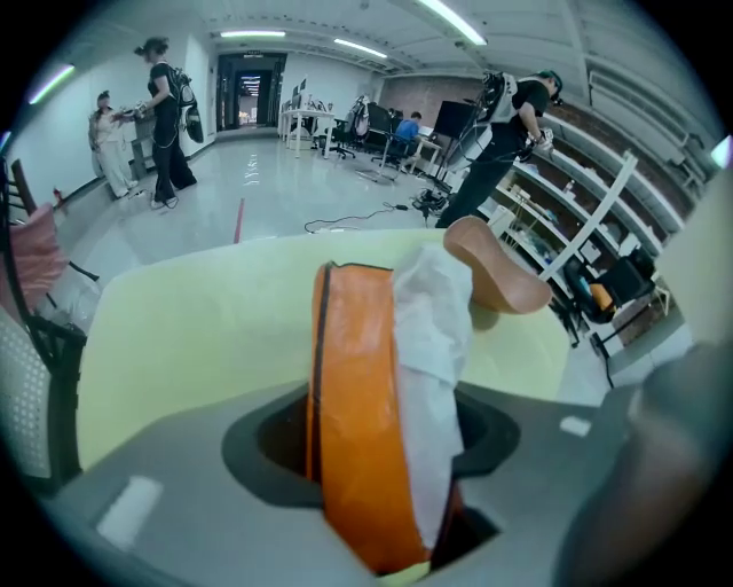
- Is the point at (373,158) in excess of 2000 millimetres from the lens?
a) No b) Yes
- b) Yes
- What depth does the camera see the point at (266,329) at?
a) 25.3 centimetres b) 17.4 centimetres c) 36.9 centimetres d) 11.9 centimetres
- b) 17.4 centimetres
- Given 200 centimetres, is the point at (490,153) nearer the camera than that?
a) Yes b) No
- a) Yes
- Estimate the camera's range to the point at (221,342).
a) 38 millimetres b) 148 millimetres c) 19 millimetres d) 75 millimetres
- b) 148 millimetres
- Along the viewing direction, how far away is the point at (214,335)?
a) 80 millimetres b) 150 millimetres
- b) 150 millimetres
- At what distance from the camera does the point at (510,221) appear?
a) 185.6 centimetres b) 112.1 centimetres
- a) 185.6 centimetres
